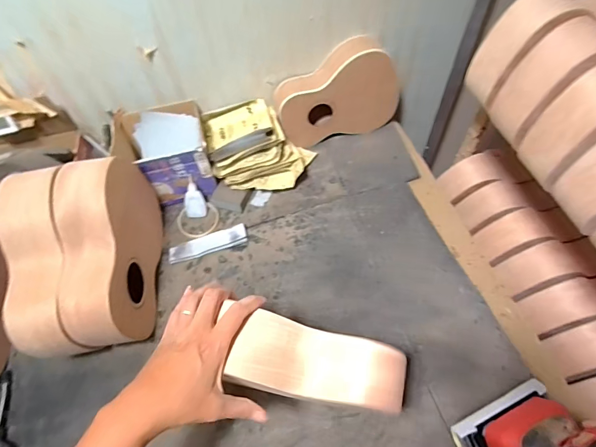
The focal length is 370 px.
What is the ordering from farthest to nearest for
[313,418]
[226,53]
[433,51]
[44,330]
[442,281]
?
[433,51] > [226,53] > [442,281] > [313,418] > [44,330]

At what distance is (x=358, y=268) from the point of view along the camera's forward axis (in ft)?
2.29

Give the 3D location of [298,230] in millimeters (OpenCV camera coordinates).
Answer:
(1, 15, 742)

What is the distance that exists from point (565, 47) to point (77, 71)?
0.75m

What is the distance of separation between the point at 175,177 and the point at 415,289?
0.50m

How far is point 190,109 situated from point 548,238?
0.76 meters

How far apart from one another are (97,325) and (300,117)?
543 mm

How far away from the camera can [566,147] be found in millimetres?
458

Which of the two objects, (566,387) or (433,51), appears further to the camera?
(433,51)

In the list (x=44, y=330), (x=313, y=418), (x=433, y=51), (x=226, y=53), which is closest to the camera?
(x=44, y=330)

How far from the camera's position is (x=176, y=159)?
0.70 m

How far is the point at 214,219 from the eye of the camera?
768mm

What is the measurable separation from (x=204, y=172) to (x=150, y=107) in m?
0.18

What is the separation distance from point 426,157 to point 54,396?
107.3 cm

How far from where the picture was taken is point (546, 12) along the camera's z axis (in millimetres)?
478

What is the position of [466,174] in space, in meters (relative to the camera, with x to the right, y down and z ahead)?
(0.365, -0.107, 0.795)

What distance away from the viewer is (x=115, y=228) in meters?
0.55

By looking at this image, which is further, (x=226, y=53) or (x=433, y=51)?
(x=433, y=51)

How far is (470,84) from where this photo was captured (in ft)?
1.95

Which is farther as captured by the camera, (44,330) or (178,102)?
(178,102)

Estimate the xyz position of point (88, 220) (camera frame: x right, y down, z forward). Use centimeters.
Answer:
(-30.2, -0.5, 52.9)

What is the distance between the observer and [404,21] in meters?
0.76

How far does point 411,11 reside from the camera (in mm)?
751
